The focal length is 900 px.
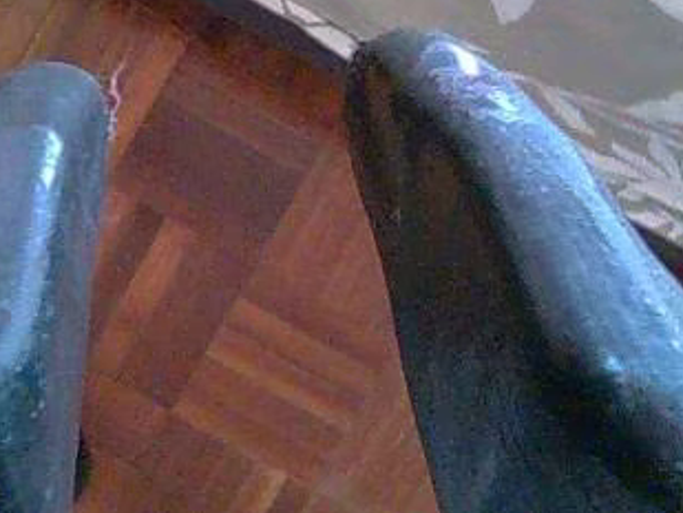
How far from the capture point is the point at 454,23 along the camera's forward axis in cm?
37.8

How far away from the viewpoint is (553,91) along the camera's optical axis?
407 millimetres

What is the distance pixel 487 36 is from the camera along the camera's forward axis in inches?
14.97

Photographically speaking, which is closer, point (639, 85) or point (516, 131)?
point (516, 131)

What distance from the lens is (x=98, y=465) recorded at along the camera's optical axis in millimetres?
705

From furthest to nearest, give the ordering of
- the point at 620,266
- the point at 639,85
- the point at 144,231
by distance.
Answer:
the point at 144,231 → the point at 639,85 → the point at 620,266

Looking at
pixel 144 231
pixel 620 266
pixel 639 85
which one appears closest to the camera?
pixel 620 266

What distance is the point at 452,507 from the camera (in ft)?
0.272

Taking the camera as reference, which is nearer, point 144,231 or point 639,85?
point 639,85

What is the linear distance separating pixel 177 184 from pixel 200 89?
0.248 ft

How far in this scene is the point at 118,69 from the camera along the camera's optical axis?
0.655m

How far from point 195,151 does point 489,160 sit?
626 millimetres

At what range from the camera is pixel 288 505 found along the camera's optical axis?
0.744m

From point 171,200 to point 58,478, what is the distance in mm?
626

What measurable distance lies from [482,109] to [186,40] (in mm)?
622

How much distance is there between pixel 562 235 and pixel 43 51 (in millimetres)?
643

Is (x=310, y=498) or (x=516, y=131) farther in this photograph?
(x=310, y=498)

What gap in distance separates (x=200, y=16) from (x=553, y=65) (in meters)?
0.357

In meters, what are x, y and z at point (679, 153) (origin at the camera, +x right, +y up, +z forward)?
(0.150, 0.047, 0.419)

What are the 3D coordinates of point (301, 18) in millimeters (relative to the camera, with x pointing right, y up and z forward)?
(-20, 123, 455)

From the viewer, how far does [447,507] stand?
8.4 centimetres

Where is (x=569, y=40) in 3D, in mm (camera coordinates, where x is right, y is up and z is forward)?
(88, 85, 356)

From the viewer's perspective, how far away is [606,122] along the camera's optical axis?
41.5 centimetres
